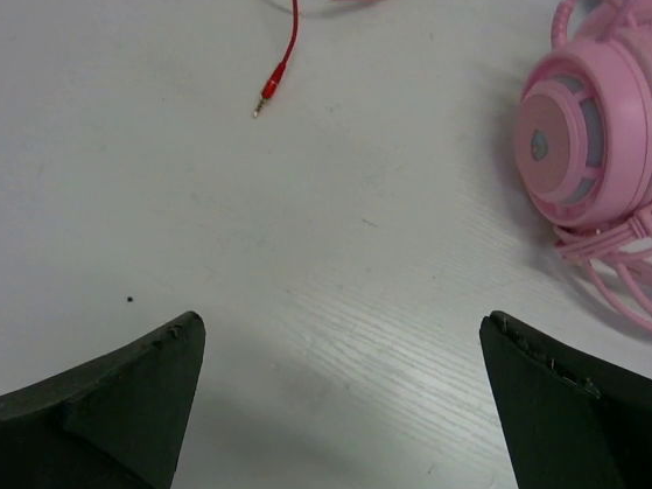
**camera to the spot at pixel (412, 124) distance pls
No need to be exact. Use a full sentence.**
Looking through the camera, the spot at pixel (412, 124) is about 0.30 m away.

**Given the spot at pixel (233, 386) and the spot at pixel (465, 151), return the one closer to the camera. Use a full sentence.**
Depth-wise, of the spot at pixel (233, 386) and the spot at pixel (465, 151), the nearer is the spot at pixel (233, 386).

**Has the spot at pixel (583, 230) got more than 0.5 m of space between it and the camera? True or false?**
false

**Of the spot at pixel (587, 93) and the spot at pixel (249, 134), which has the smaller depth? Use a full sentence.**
Of the spot at pixel (587, 93) and the spot at pixel (249, 134), the shallower in depth is the spot at pixel (587, 93).

